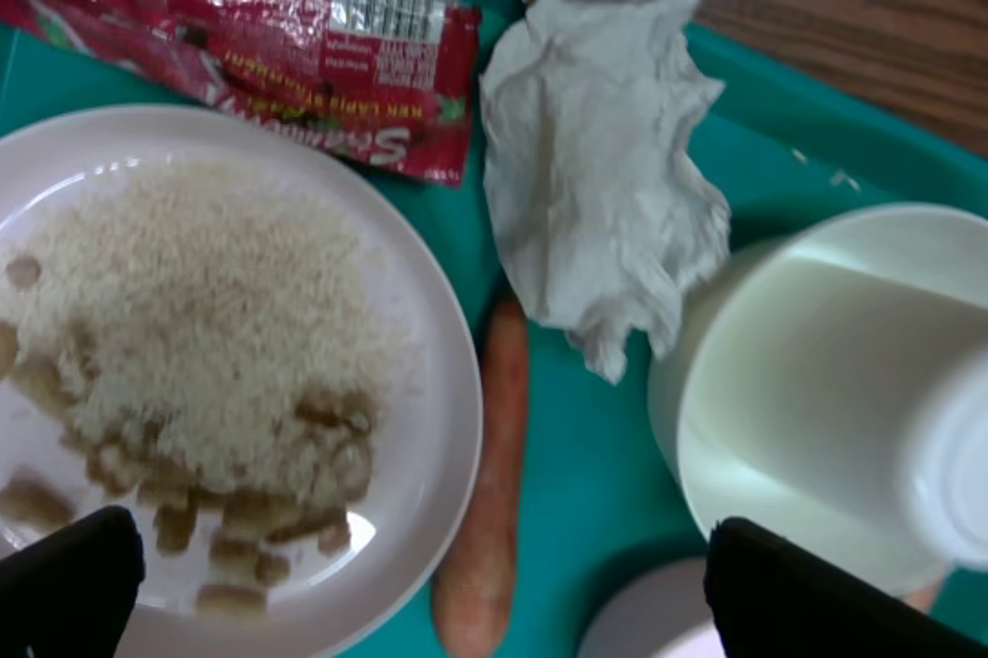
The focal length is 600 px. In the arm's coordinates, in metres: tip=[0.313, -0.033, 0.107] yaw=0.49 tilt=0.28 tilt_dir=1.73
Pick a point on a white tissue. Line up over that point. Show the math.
White tissue: pixel (610, 212)
Spot straight below the gripper: (396, 371)
Error right in the picture ≈ 0.055 m
Error up in the picture ≈ 0.052 m
Picture right, in the arm's axes = (cos(yaw), sin(yaw)) = (cos(0.49), sin(0.49)) = (0.882, 0.471)
Picture up, in the arm's axes = (-sin(yaw), cos(yaw)) = (-0.471, 0.882)
Move = error right × picture right + error up × picture up = 0.055 × (0.882, 0.471) + 0.052 × (-0.471, 0.882) = (0.024, 0.072) m
Goal = tip + move = (0.313, -0.033) + (0.024, 0.072) = (0.337, 0.039) m
Distance to move = √(0.024² + 0.072²) = 0.076 m
Already lined up (within 0.02 m)? 0.076 ≥ 0.02, so no
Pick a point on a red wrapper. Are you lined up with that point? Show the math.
Red wrapper: pixel (344, 72)
Spot straight below the gripper: (396, 371)
Error right in the picture ≈ -0.015 m
Error up in the picture ≈ 0.092 m
Picture right, in the arm's axes = (cos(yaw), sin(yaw)) = (cos(0.49), sin(0.49)) = (0.882, 0.471)
Picture up, in the arm's axes = (-sin(yaw), cos(yaw)) = (-0.471, 0.882)
Move = error right × picture right + error up × picture up = -0.015 × (0.882, 0.471) + 0.092 × (-0.471, 0.882) = (-0.057, 0.074) m
Goal = tip + move = (0.313, -0.033) + (-0.057, 0.074) = (0.256, 0.041) m
Distance to move = √((-0.057)² + 0.074²) = 0.093 m
Lined up (within 0.02 m)? 0.093 ≥ 0.02, so no
